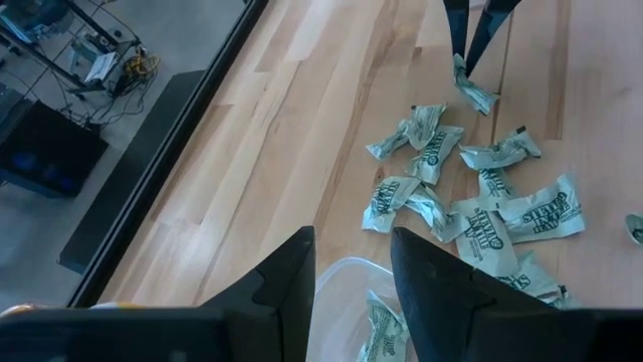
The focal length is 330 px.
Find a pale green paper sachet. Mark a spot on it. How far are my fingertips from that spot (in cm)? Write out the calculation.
Where the fingertips would meet: pixel (354, 240), depth ≈ 11.0 cm
Pale green paper sachet: pixel (478, 97), depth ≈ 26.3 cm
Forward = object depth - fingertip depth = 26.3 - 11.0 = 15.3 cm
Right of the fingertips ≈ 11.5 cm
Down from the fingertips ≈ -9.0 cm
Total distance = √(forward² + right² + down²) = √(15.3² + 11.5² + (-9.0)²) = 21.2 cm
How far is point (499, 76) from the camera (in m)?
0.277
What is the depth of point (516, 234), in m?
0.210
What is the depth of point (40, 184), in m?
2.026
